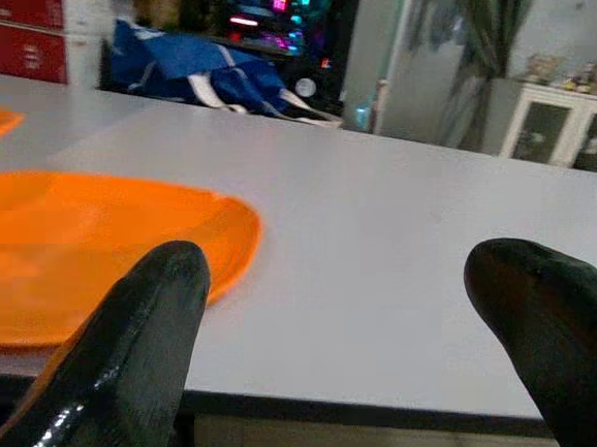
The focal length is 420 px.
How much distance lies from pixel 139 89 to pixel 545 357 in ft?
3.194

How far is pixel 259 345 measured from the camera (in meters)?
0.230

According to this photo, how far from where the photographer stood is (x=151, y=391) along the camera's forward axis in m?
0.069

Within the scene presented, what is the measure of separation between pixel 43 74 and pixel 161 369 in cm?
92.2

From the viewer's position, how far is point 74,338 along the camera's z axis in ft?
0.214

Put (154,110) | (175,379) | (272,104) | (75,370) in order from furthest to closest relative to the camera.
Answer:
1. (272,104)
2. (154,110)
3. (175,379)
4. (75,370)

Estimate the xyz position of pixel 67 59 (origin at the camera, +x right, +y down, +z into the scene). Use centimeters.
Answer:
(-43.9, -31.2, 80.3)

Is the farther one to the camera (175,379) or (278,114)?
(278,114)

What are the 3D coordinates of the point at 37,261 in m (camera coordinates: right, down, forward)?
(-0.159, 0.023, 0.258)

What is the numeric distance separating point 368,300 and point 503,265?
20.0cm

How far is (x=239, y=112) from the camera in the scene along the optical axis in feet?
2.770

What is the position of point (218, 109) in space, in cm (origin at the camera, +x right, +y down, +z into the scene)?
(-15.7, -22.4, 82.8)

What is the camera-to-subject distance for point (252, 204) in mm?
398

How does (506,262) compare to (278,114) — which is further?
(278,114)

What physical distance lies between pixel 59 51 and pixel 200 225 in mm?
679

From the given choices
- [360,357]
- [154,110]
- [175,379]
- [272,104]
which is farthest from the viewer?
[272,104]

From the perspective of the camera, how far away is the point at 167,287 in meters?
0.078

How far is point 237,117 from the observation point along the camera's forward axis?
2.607ft

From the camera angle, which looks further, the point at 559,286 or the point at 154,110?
the point at 154,110

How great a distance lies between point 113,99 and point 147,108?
2.97 inches

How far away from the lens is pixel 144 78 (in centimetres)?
90.2

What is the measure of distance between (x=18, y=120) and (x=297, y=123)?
21.95 inches

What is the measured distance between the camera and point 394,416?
206 millimetres
